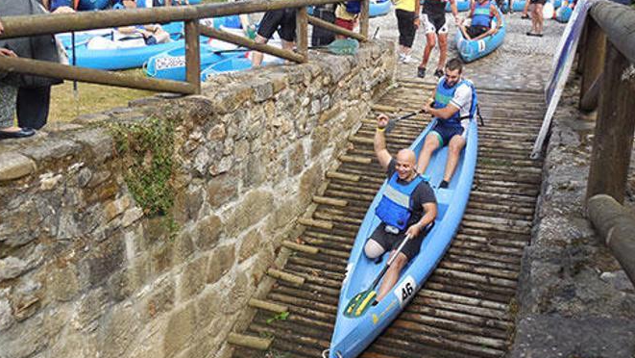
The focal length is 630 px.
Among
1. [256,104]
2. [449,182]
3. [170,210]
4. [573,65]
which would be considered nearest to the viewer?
[170,210]

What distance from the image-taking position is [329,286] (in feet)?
20.2

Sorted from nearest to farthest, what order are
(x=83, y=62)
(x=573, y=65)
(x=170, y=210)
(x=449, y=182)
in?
(x=170, y=210) → (x=449, y=182) → (x=573, y=65) → (x=83, y=62)

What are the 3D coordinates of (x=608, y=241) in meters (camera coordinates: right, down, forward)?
(1.12, 0.24, 2.49)

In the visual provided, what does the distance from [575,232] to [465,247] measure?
2390mm

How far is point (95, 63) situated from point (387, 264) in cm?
771

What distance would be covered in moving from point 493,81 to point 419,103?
1944mm

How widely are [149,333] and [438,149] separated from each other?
4.08 metres

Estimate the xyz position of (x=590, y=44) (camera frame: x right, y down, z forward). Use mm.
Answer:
(2918, -1438, 6859)

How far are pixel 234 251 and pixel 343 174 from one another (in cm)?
225

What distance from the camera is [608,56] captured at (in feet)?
11.3

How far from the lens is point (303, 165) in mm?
6807

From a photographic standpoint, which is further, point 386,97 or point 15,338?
point 386,97

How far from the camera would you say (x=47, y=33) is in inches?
132

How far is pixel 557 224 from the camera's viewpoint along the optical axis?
13.1 ft

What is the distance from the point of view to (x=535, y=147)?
713 cm

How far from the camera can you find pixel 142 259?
14.4ft

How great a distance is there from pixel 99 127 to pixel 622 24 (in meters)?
2.94

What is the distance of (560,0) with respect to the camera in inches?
680

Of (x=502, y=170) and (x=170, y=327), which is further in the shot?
(x=502, y=170)

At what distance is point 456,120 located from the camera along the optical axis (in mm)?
7078

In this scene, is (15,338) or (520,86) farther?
(520,86)

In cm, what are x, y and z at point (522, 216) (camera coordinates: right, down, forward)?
(203, 37, 640)
